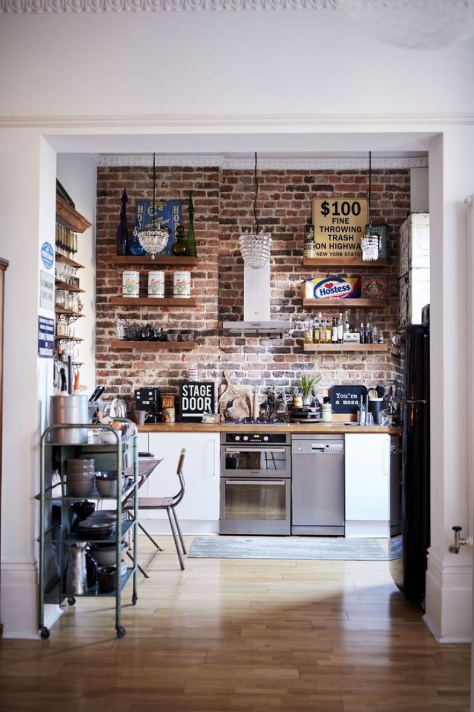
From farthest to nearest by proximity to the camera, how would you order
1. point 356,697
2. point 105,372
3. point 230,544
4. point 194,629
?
point 105,372 → point 230,544 → point 194,629 → point 356,697

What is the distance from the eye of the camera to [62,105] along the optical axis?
344 centimetres

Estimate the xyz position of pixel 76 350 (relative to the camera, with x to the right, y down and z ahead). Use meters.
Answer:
(-1.44, -0.05, 5.50)

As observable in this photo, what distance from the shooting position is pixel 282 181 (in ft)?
20.5

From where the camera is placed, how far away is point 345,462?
543 cm

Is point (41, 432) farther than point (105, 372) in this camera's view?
No

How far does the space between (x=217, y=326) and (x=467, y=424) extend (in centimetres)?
326

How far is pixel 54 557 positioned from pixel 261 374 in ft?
10.2

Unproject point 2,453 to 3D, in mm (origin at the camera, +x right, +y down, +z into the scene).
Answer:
(-1304, 539, 3428)

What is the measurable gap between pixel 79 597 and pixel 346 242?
4.15 metres

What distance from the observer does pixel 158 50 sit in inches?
135

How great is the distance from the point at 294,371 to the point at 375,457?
129 cm

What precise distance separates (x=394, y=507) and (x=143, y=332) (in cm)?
291

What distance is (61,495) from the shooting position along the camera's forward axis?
381 cm

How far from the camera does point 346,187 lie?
624 cm

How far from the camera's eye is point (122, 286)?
6.20 meters

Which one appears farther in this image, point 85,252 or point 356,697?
point 85,252

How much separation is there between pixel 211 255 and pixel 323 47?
9.67ft

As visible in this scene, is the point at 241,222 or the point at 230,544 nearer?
the point at 230,544

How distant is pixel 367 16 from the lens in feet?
4.30

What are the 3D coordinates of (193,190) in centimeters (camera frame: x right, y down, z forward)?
(-44, -165, 618)

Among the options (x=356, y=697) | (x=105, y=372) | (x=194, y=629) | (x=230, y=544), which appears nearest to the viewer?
(x=356, y=697)

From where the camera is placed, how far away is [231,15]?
135 inches
